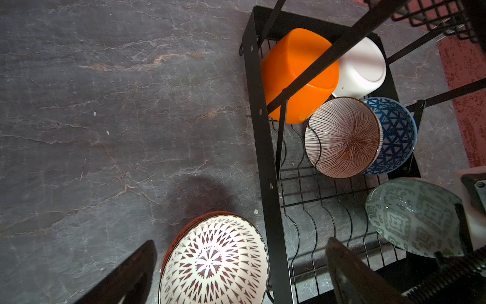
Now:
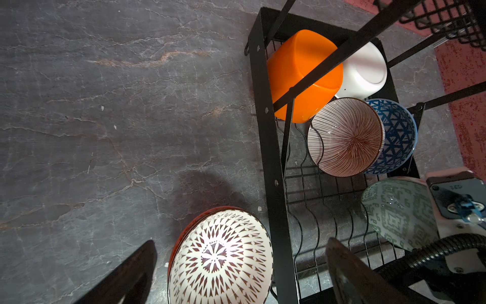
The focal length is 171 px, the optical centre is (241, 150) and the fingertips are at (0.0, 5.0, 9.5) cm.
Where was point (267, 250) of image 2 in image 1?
[262, 255]
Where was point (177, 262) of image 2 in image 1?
[169, 270]
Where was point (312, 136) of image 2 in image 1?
[309, 137]
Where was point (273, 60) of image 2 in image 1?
[267, 60]
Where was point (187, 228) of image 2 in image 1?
[180, 234]
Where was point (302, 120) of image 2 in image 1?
[299, 121]
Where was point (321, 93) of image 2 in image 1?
[316, 93]
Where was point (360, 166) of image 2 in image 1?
[359, 166]
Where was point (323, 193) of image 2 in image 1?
[321, 194]
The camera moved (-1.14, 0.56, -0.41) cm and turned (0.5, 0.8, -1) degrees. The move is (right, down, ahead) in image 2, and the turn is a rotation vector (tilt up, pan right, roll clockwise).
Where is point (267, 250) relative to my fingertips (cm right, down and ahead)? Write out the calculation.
Same point in image 1: (262, 255)
Lens distortion: small
Without the rotation = (262, 255) rotated by (-0.5, -0.8, 1) degrees = (258, 257)
Parallax in x = 258 - 267 = -9 px, too small to triangulate
Estimated depth ≈ 20.2 cm
Right of the camera ≈ 3.2 cm
Down from the camera ≈ 11.0 cm
Offset = (right, down, depth) - fingertips = (3.2, 11.0, 20.2) - (0.0, 5.0, 9.5) = (3.2, 6.0, 10.7) cm
Is that point where the fingertips would close? no
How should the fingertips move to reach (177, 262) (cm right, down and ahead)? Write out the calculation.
Same point in image 1: (169, 270)
Lens distortion: small
Without the rotation = (169, 270) rotated by (-0.5, -0.8, 1) degrees = (164, 272)
Parallax in x = 164 - 177 = -13 px
Pixels from centre = 164 - 241 = -77 px
Depth = (focal length · move right - pixels from centre · move ahead) / parallax = (171 · (-1.14) - (-77) · (-0.41)) / (-13) = (-194.94 - 31.57) / (-13) = -226.51 / (-13) = 17.4 cm
Right of the camera ≈ -6.5 cm
Down from the camera ≈ 10.6 cm
Offset = (right, down, depth) - fingertips = (-6.5, 10.6, 17.4) - (0.0, 5.0, 9.5) = (-6.5, 5.6, 7.9) cm
Is that point where the fingertips would close? no
